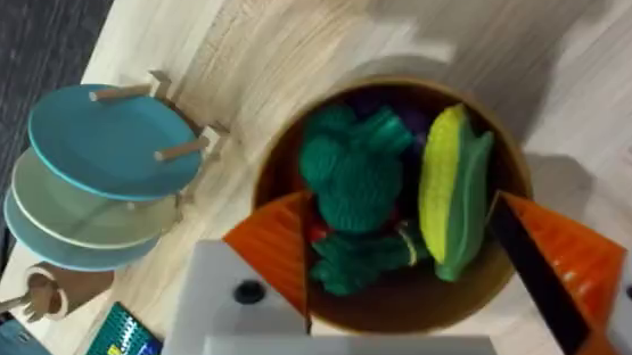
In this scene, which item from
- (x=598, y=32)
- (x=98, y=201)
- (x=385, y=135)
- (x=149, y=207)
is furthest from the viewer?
(x=149, y=207)

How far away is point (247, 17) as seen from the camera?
31.5 cm

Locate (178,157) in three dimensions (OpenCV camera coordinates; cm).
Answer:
(-10.2, -1.5, 30.6)

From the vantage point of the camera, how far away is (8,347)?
689mm

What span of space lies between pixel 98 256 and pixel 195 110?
0.139 m

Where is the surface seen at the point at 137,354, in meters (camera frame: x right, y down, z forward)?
(-0.199, 0.197, 0.449)

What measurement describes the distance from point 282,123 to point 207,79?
0.074 m

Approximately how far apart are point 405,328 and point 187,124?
236 millimetres

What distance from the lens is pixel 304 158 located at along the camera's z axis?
0.220m

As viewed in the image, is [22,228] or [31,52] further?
[31,52]

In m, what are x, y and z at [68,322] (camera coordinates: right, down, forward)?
(-0.298, 0.175, 0.485)

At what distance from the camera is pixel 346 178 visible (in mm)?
205

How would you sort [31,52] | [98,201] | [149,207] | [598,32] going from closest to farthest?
[598,32]
[98,201]
[149,207]
[31,52]

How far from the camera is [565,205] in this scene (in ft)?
0.904

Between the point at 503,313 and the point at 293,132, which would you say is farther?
the point at 503,313

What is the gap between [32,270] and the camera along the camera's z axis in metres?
0.388

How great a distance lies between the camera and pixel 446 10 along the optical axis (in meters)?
0.270

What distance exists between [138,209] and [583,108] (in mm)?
313

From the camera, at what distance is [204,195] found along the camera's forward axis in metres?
0.371

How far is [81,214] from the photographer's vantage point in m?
0.291

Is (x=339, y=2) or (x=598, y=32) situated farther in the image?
(x=339, y=2)

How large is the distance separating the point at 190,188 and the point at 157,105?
7.9cm

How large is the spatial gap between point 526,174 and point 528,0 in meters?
0.122
